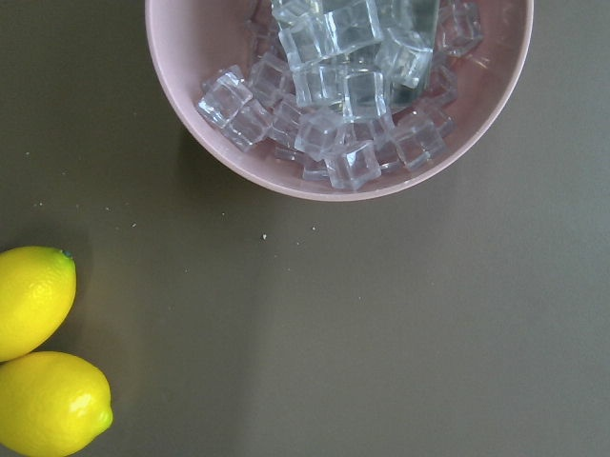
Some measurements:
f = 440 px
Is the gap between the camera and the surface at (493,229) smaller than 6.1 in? No.
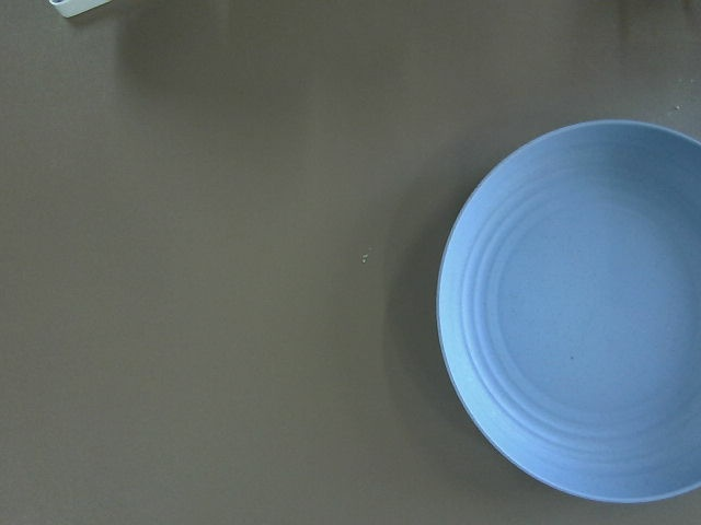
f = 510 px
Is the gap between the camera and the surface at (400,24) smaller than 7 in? No.
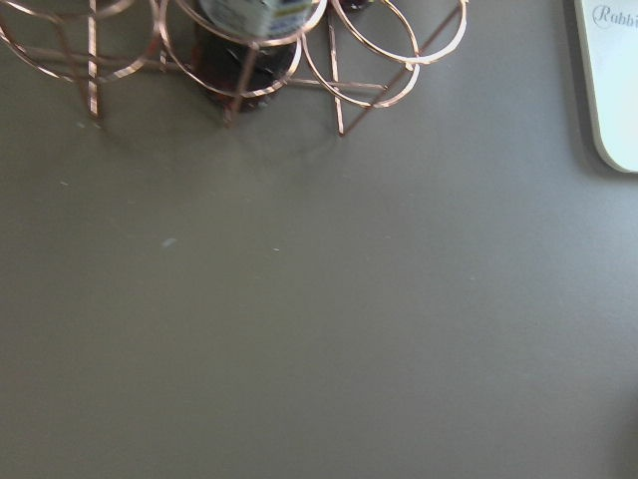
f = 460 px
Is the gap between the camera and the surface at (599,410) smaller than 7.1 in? No.
